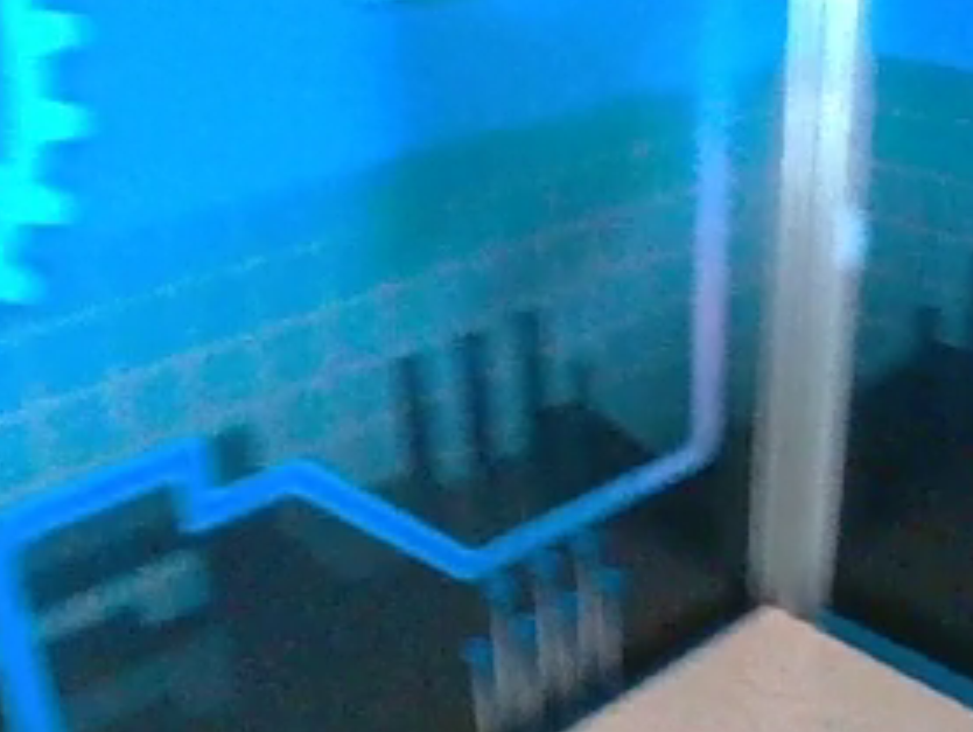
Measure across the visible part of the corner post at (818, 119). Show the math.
True size ≈ 5.5 cm
Edges: (780, 117), (868, 123)
Size in pixels = sqrt((868 - 780)^2 + (123 - 117)^2) = 88 px
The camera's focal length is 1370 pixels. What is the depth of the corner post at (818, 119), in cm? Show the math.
Depth = focal length * true size / size in pixels = 1370 * 5.5 / 88 = 85.6 cm
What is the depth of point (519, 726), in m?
0.90
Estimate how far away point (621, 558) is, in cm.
90.9
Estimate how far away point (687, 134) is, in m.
0.81
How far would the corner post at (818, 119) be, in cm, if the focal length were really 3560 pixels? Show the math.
Depth = focal length * true size / size in pixels = 3560 * 5.5 / 88 = 222.5 cm
